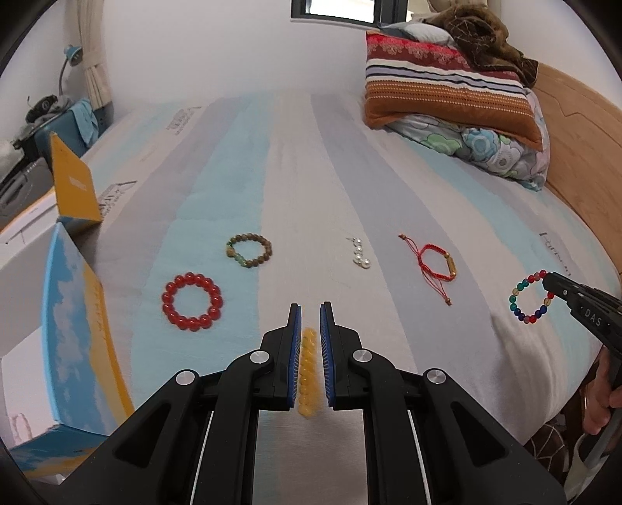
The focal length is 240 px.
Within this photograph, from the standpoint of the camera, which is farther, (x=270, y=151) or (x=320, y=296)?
(x=270, y=151)

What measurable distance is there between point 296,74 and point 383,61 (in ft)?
1.470

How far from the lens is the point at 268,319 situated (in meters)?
0.239

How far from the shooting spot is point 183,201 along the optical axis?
0.384m

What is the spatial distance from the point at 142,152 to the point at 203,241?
56.0cm

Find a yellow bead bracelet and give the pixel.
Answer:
(310, 373)

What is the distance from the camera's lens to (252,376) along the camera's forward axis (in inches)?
2.58

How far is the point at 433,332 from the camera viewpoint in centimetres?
23.4

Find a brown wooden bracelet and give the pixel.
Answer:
(249, 249)

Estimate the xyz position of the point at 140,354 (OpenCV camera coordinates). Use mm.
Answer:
(-181, 106, 193)

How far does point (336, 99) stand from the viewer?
901mm

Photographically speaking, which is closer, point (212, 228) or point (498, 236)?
point (212, 228)

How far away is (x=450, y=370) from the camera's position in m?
0.204

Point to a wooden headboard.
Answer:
[575, 128]

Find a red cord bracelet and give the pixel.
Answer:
(435, 264)

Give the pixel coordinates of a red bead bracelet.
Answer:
(192, 301)

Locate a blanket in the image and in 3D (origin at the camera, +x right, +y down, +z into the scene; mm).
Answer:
(446, 89), at (443, -533, 535)

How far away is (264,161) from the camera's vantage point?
1.647ft

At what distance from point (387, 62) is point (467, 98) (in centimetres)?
30.8

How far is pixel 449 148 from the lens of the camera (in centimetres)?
67.1

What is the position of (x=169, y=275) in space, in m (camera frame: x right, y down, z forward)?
(-0.175, 0.025, 0.264)

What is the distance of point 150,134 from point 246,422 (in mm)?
974

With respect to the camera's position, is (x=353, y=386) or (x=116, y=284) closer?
(x=353, y=386)
